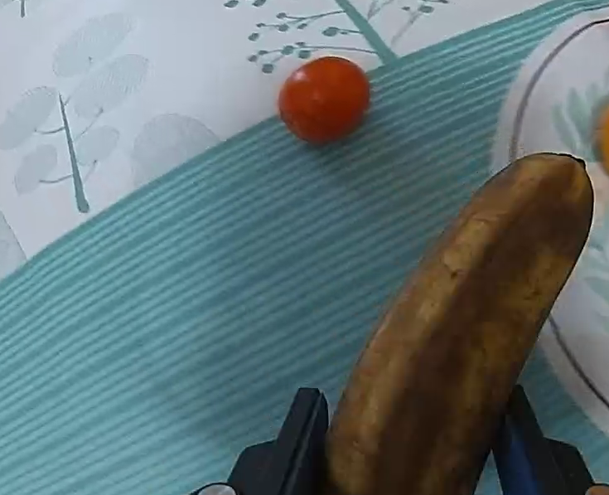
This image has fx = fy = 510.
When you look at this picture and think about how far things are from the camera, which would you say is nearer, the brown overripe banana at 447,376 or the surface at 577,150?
The brown overripe banana at 447,376.
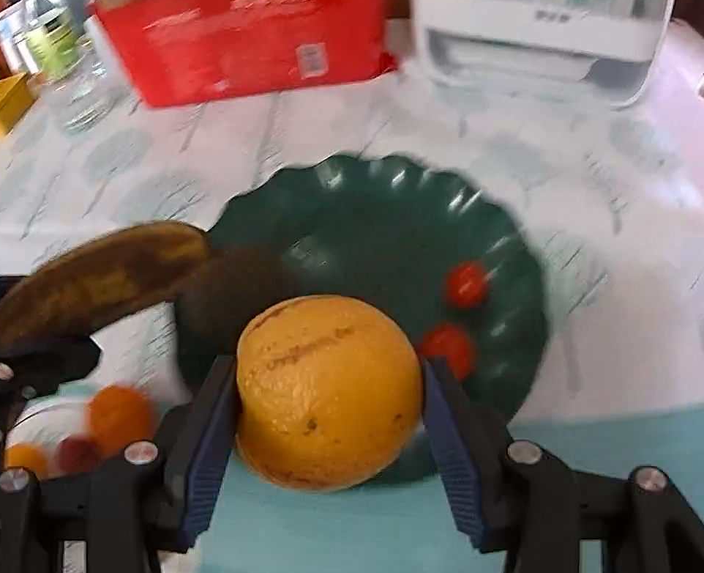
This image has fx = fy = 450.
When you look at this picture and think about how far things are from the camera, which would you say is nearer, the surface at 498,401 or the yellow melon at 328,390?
The yellow melon at 328,390.
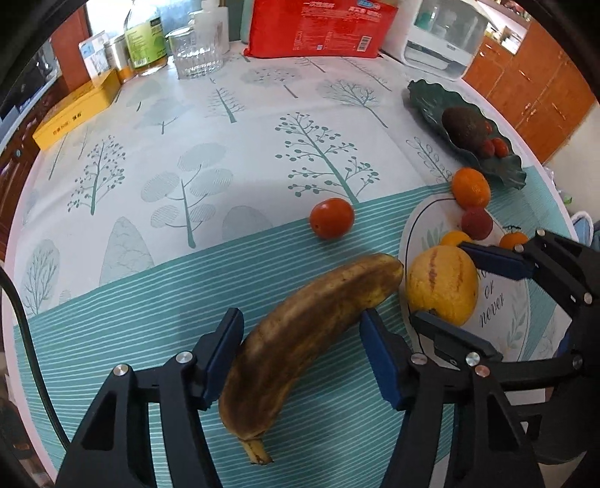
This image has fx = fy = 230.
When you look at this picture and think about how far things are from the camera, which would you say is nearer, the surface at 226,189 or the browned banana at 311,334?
The browned banana at 311,334.
